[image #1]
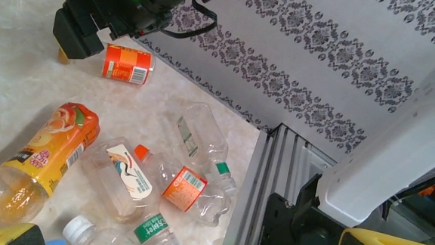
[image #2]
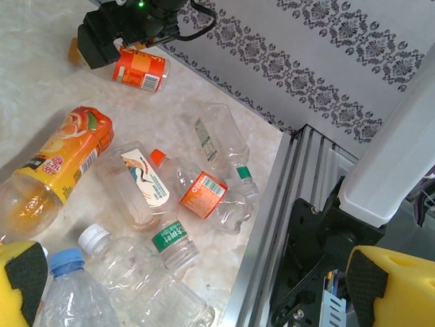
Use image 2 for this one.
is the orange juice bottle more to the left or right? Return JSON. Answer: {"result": "left"}
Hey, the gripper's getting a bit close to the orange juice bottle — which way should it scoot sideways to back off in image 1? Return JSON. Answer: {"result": "right"}
